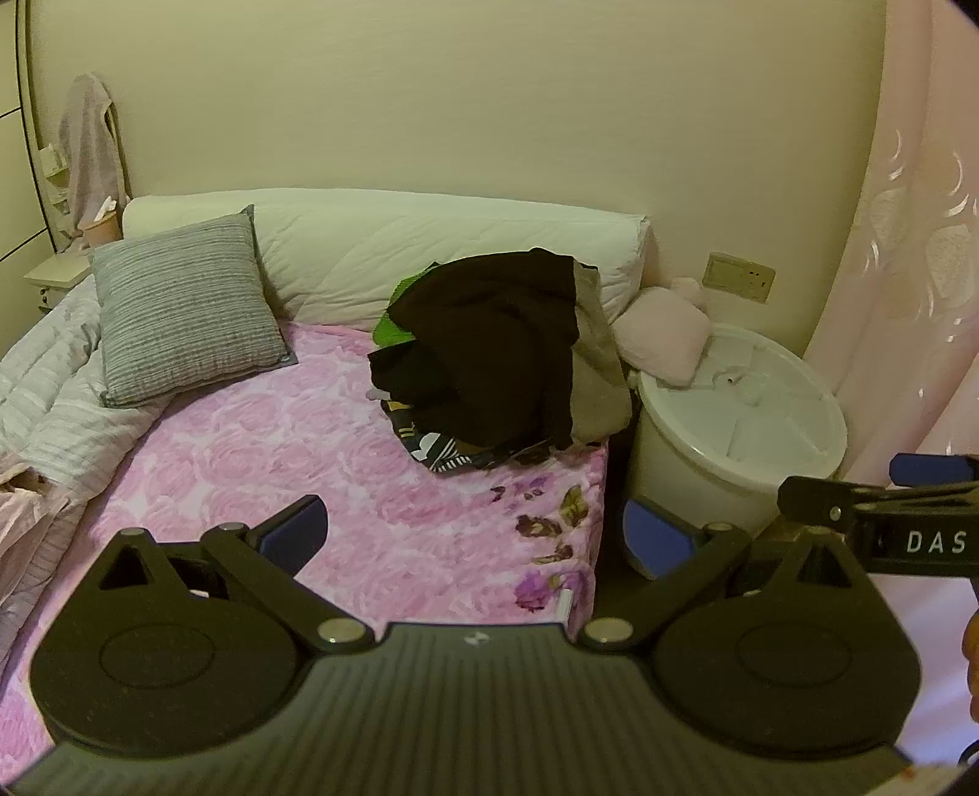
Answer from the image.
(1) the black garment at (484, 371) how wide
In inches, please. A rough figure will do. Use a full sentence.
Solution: To fit around the black garment at (484, 371), the fingers should spread 11 inches.
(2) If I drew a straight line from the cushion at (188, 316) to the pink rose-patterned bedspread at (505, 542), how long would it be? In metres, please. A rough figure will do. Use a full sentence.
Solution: A straight line from the cushion at (188, 316) to the pink rose-patterned bedspread at (505, 542) would be 0.70 metres long.
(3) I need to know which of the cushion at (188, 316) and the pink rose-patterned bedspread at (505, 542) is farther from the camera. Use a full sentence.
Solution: Between the cushion at (188, 316) and the pink rose-patterned bedspread at (505, 542), the more distant from the lens is the cushion.
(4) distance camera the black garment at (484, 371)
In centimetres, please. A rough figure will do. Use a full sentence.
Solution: The distance from the camera to the black garment at (484, 371) is 63 centimetres.
